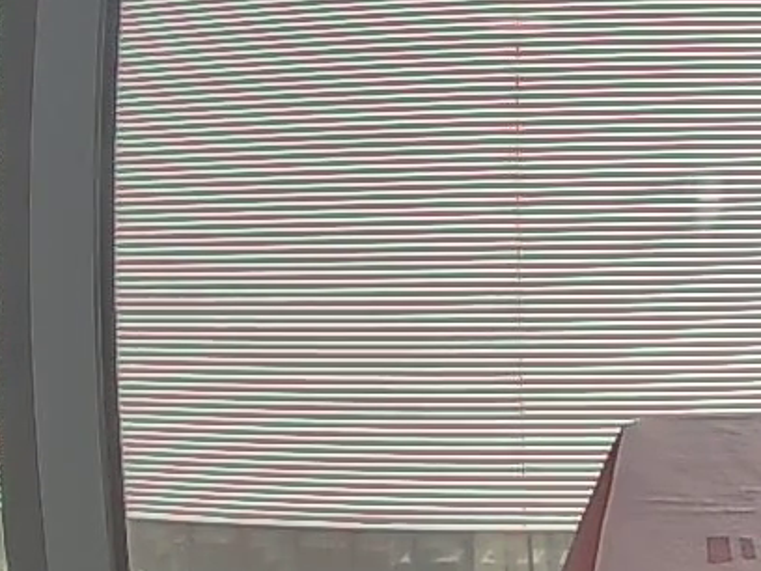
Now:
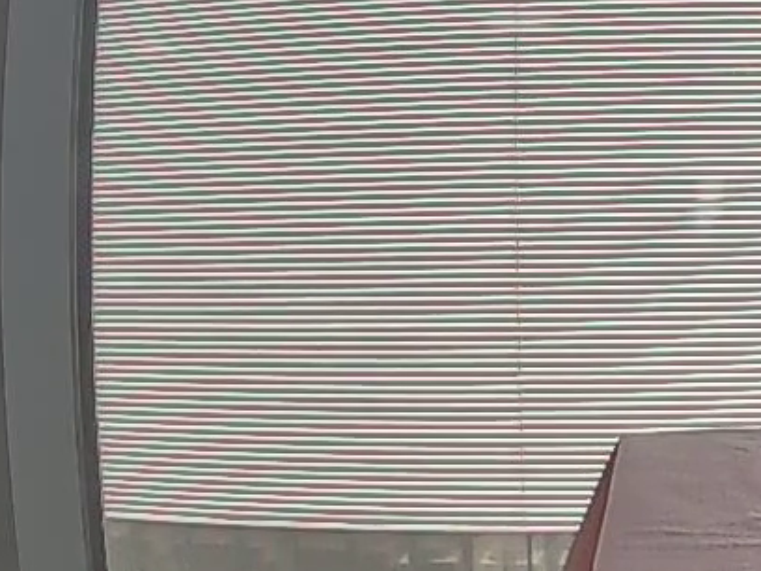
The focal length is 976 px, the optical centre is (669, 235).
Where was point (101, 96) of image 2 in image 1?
[123, 98]
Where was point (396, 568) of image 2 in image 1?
[398, 567]
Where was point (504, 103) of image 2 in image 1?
[512, 106]
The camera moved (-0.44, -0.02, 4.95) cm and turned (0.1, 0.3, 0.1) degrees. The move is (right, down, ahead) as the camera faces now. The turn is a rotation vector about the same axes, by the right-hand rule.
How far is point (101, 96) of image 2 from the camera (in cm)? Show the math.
Match in image 1: (123, 98)
Lens distortion: too large to triangulate
Depth by eye ~ 112.6 cm
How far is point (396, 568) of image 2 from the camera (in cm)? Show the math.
Match in image 1: (398, 567)
Lens distortion: too large to triangulate
Depth by eye ~ 112.5 cm
